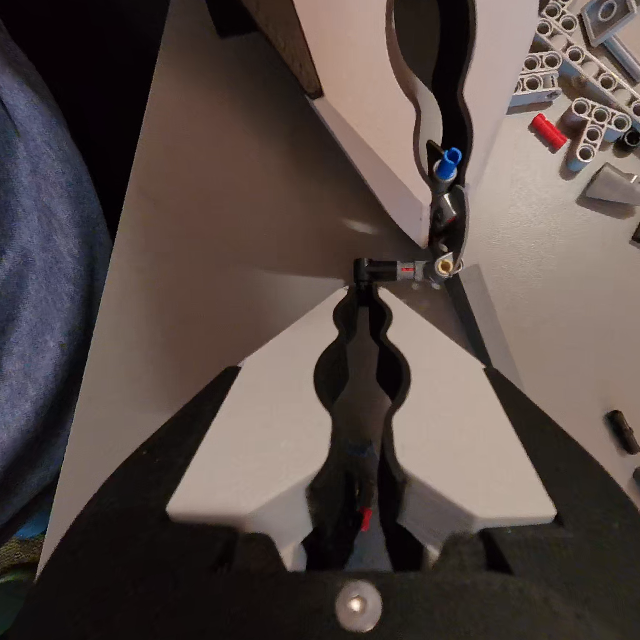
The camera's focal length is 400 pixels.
**Is the distance from the camera to the surface at x=460, y=175 smaller than the distance from the camera to the surface at x=180, y=143? Format: JSON**
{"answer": true}

**In the actual world, the surface at x=88, y=254 is how far from the surface at x=373, y=468, in cm? Format: JSON**
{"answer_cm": 16.3}

**Is the surface at x=322, y=177 less than 20 cm from the camera? Format: JSON**
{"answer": true}

**How far is the surface at x=373, y=468 from where the picture was taken, in cm? Format: JSON**
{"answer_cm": 14.7}

**how far apart the surface at x=460, y=175 and the surface at x=180, y=143
Give it in cm. Format: JSON**
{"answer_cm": 11.3}

**Need the closer of the surface at x=88, y=254 and the surface at x=579, y=24 to the camera. Format: JSON**
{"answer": "surface at x=579, y=24"}

**Depth to the surface at x=151, y=13, please. Give it in cm. Format: JSON**
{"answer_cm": 26.9}

